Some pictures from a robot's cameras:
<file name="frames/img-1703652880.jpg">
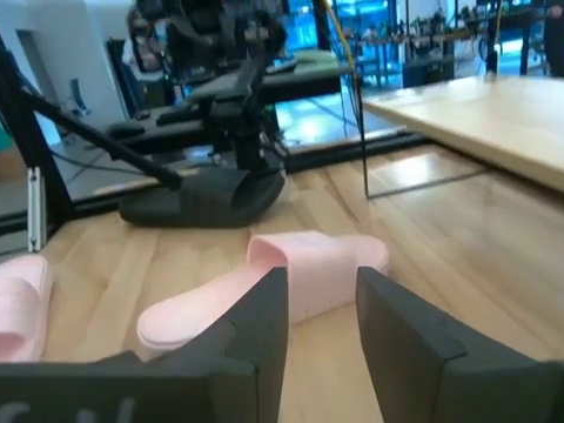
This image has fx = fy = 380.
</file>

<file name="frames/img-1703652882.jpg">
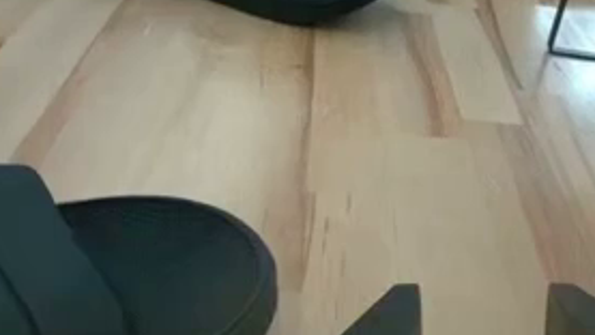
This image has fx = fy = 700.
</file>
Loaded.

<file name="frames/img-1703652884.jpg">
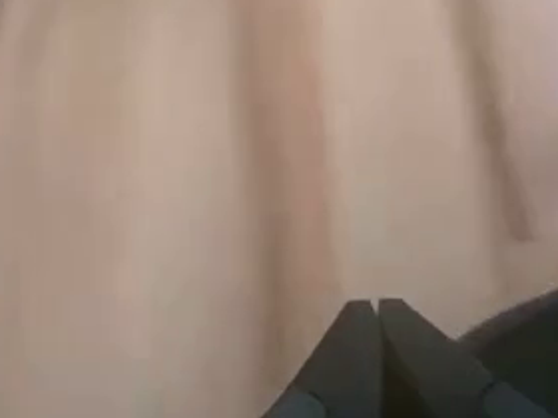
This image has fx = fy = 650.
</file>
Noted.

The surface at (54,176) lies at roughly 16.5 centimeters from the camera.
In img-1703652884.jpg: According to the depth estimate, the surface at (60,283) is 15.1 centimeters from the camera.
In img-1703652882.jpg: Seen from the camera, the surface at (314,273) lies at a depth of 30.1 centimeters.
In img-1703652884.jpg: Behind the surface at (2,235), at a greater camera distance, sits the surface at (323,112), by 2.8 centimeters.
